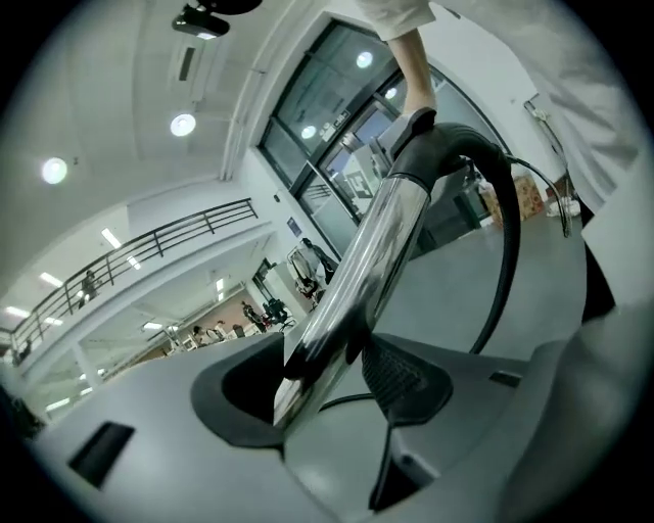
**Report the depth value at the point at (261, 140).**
The camera's distance to the point at (261, 140) comes out to 358 cm.

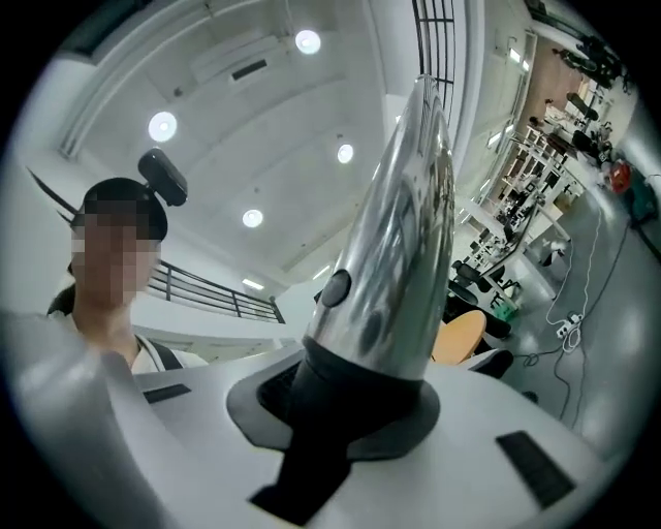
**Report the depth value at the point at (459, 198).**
The camera's distance to the point at (459, 198) comes out to 355 cm.

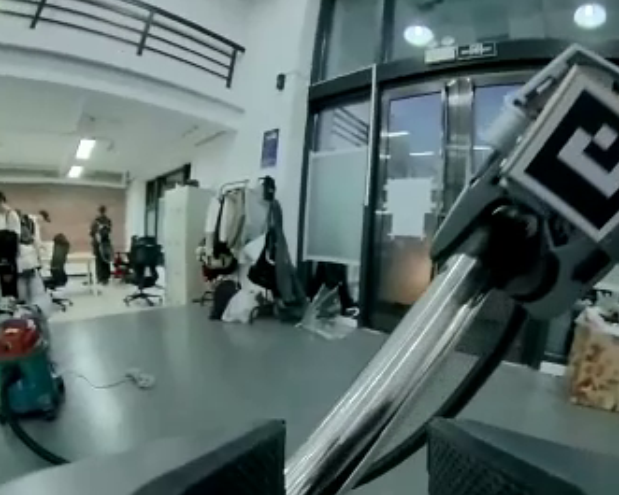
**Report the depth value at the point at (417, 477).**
The camera's distance to the point at (417, 477) comes out to 86 cm.

